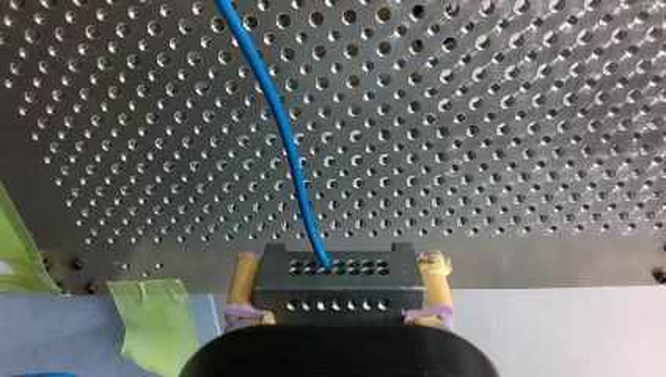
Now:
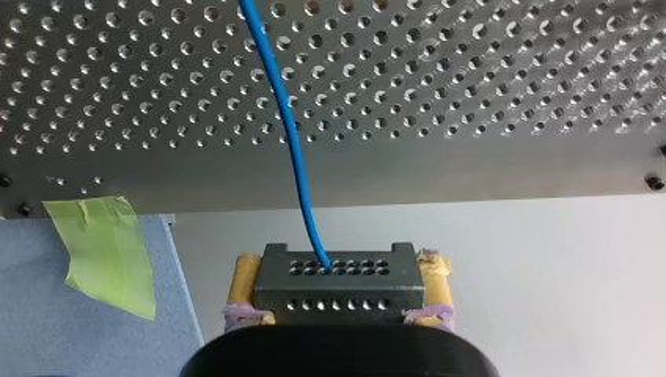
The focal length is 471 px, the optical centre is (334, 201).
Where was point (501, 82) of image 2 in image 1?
[518, 193]
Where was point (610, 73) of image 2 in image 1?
[615, 187]
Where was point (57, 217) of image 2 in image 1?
[117, 295]
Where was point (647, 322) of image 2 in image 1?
out of view
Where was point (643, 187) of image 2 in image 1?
[650, 280]
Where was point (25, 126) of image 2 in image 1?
[101, 221]
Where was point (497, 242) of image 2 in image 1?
[516, 323]
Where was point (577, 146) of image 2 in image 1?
[587, 245]
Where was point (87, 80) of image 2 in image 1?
[159, 188]
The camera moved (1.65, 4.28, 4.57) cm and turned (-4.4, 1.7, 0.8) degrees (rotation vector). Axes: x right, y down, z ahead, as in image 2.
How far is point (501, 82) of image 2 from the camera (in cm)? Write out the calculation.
Same point in image 1: (518, 193)
Lens distortion: small
Corrected for the turn = (518, 193) rotated by (4.4, -1.7, -0.8) degrees = (502, 155)
Parallax in y = 155 - 82 = 73 px
Pixels from centre = 155 - 201 = -46 px
Depth = (focal length · move down - pixels from centre · move ahead) / parallax = (471 · 4.28 - (-46) · 4.57) / 73 = (2015.88 - (-210.22)) / 73 = 2226.1 / 73 = 30.5 cm
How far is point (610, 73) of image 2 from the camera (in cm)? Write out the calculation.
Same point in image 1: (615, 187)
Lens distortion: small
Corrected for the turn = (615, 187) rotated by (4.4, -1.7, -0.8) degrees = (597, 147)
Parallax in y = 147 - 73 = 74 px
Pixels from centre = 147 - 201 = -54 px
Depth = (focal length · move down - pixels from centre · move ahead) / parallax = (471 · 4.28 - (-54) · 4.57) / 74 = (2015.88 - (-246.78)) / 74 = 2262.66 / 74 = 30.6 cm
